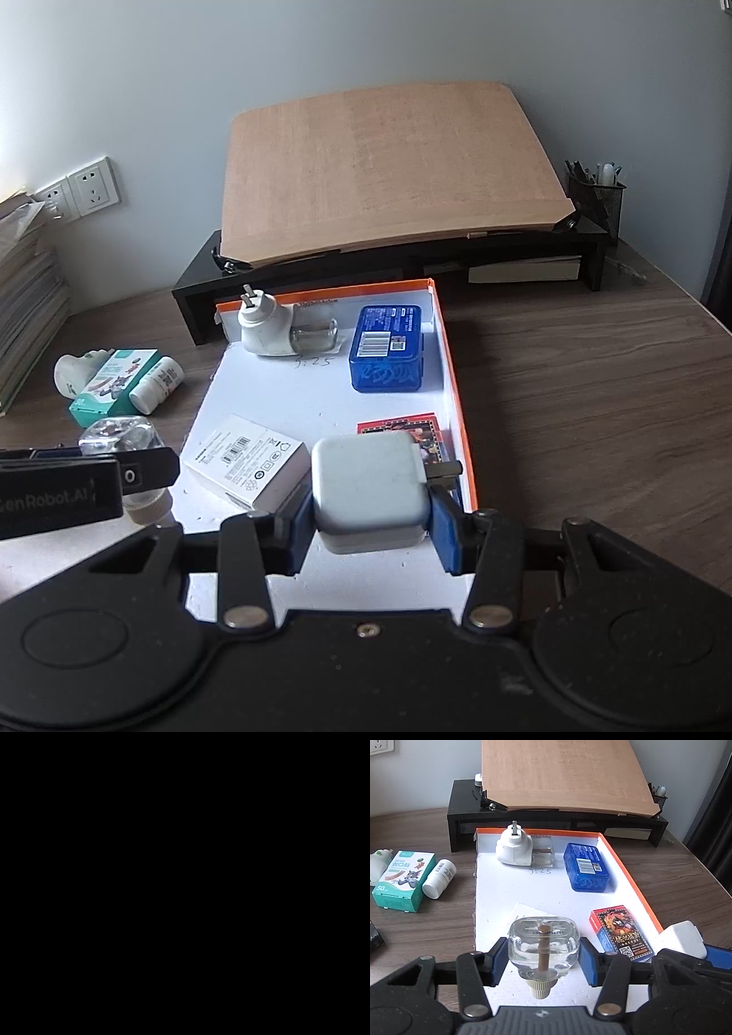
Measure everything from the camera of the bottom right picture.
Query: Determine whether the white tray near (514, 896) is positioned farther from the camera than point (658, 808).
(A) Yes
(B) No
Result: B
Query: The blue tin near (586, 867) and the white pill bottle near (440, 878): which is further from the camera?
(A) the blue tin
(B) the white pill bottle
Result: A
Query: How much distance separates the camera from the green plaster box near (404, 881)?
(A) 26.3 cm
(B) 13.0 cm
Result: A
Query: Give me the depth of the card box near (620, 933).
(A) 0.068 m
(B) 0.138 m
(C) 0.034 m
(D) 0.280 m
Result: D
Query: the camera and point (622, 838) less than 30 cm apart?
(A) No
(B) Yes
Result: A
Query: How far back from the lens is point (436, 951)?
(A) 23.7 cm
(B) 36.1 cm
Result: A
